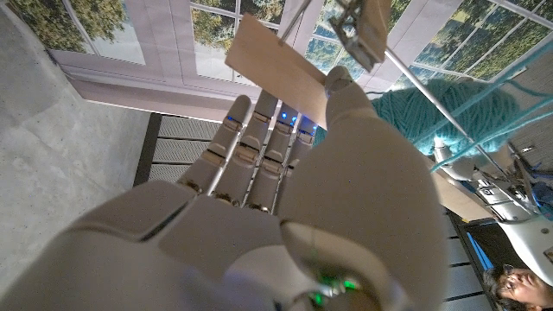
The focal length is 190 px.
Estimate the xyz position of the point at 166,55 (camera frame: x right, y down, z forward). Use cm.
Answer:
(-34.8, -30.2, 58.8)

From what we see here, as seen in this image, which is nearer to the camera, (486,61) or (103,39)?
(103,39)

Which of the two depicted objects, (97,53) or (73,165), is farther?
(73,165)

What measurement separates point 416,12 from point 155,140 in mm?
1579

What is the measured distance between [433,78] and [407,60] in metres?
0.165

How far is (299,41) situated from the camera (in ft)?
1.912

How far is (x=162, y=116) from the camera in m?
1.500

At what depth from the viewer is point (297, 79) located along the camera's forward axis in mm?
121

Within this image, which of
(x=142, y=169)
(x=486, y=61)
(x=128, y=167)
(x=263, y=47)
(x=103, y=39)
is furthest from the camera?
(x=142, y=169)

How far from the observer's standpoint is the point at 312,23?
0.546 meters

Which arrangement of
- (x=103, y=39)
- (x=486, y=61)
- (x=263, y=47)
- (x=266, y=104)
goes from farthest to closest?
(x=486, y=61) → (x=103, y=39) → (x=266, y=104) → (x=263, y=47)

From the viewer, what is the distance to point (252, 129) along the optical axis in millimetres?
124

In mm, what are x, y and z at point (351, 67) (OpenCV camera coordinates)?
(250, -307, 676)

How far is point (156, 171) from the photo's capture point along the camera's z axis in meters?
1.325

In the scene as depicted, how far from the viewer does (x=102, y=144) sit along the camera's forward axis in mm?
919

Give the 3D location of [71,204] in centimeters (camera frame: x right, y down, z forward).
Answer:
(-81.4, 15.2, 75.0)

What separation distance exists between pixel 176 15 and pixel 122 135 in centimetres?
89.2

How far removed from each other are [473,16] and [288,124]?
809mm

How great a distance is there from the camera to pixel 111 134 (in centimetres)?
99.3

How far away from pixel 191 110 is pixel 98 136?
1.648 feet

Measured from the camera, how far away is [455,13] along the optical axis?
55.8 centimetres

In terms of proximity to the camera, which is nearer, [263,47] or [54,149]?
[263,47]

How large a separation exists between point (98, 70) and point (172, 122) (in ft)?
3.033
